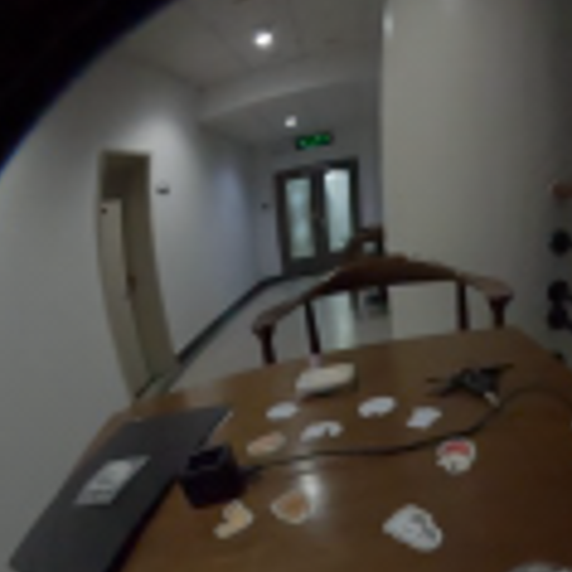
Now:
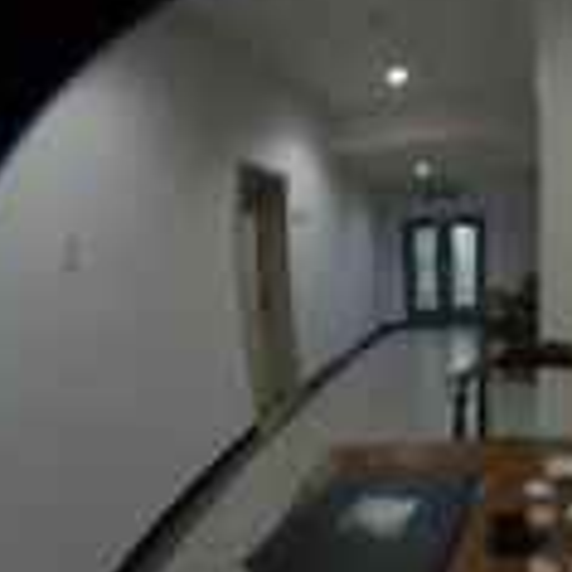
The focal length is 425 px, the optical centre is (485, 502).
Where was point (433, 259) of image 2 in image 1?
[307, 207]
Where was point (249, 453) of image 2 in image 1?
hidden
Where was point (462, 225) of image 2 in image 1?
[335, 170]
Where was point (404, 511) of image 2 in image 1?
[132, 471]
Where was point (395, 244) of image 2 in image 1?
[267, 199]
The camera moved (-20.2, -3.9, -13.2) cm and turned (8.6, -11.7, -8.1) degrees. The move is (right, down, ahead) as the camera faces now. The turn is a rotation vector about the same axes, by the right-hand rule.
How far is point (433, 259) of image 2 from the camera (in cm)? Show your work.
Same point in image 1: (307, 207)
Lens distortion: too large to triangulate
Depth by eye: about 606.5 cm
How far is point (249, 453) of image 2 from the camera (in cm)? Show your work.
Same point in image 1: hidden, so can't triangulate
Depth by eye: about 259.7 cm
